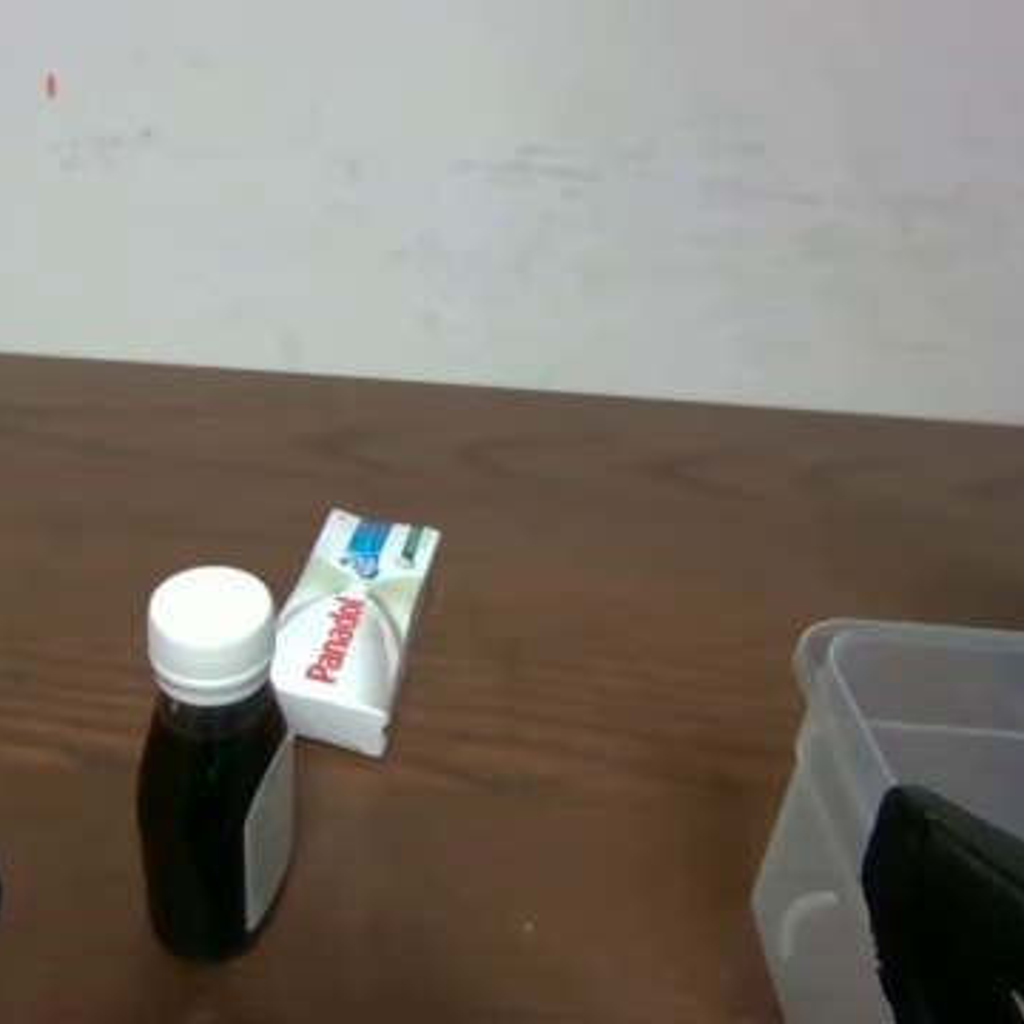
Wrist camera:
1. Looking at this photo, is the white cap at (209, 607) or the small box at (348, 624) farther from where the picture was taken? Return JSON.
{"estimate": "small box"}
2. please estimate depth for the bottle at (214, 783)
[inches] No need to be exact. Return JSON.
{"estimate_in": 9}
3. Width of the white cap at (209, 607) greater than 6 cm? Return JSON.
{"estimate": false}
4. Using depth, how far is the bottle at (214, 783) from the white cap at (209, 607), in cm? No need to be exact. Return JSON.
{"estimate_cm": 4}
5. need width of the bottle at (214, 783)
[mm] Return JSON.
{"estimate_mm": 40}
